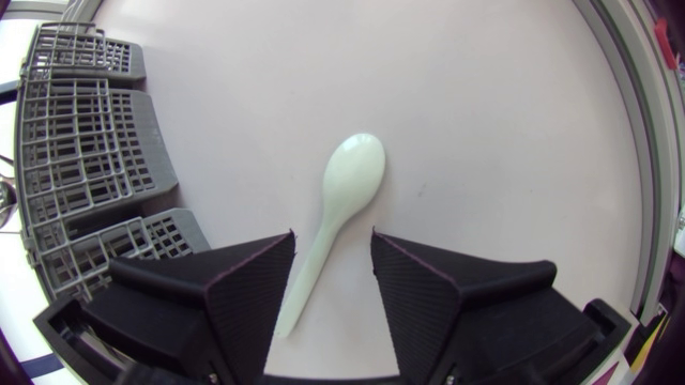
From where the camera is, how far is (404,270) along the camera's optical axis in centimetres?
7.0

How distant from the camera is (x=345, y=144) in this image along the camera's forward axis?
0.108 metres

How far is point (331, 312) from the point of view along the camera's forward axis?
0.129m

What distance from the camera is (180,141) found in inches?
5.58

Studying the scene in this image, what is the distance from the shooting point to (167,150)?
0.146 m

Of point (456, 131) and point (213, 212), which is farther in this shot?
point (213, 212)

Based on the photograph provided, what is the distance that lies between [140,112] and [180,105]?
33mm

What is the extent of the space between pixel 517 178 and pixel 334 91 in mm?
98

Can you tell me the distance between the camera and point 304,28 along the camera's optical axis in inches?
4.28

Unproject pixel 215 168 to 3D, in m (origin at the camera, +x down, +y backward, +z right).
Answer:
(-0.004, -0.135, -0.071)

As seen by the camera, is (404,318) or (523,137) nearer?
(404,318)

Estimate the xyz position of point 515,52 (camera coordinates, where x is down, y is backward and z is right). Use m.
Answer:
(-0.059, -0.082, 0.089)

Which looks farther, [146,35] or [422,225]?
[146,35]

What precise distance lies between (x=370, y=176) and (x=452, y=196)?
0.130 ft

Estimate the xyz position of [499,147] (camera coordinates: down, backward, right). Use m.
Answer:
(-0.013, -0.092, 0.077)

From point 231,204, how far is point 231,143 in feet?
0.119

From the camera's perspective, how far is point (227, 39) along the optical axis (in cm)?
12.2

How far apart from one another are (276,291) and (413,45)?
0.394 ft

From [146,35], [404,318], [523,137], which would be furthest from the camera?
[146,35]

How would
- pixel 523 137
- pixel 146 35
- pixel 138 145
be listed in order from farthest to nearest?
pixel 146 35 > pixel 138 145 > pixel 523 137

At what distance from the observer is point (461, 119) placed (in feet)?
0.315

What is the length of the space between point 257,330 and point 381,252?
5.7 cm

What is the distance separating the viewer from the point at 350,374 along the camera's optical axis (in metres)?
0.135
